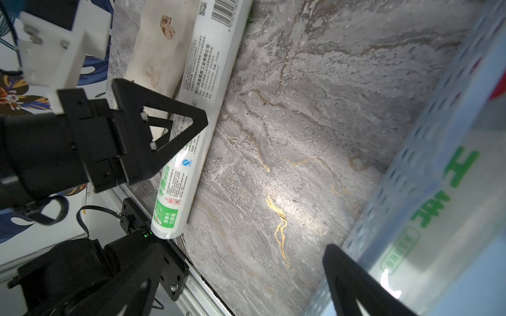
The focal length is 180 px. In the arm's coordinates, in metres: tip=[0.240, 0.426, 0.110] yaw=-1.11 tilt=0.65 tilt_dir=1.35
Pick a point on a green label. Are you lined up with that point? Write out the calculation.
Green label: at (166, 214)
Spot straight below the gripper: (296, 203)
Gap right in the picture ≈ -0.155 m
Gap up in the picture ≈ -0.029 m
Picture right, in the arm's axes = (cos(yaw), sin(yaw)) = (cos(-1.11), sin(-1.11)) = (0.445, -0.896)
Picture up, in the arm's axes = (-sin(yaw), cos(yaw)) = (0.896, 0.445)
Move = gap right × picture right + gap up × picture up = -0.155 × (0.445, -0.896) + (-0.029) × (0.896, 0.445) = (-0.095, 0.126) m
Target = tip + move = (0.240, 0.426) + (-0.095, 0.126) = (0.145, 0.552) m
Length of the move = √((-0.095)² + 0.126²) = 0.158 m
Lined up (within 0.02 m)? 0.158 ≥ 0.02, so no
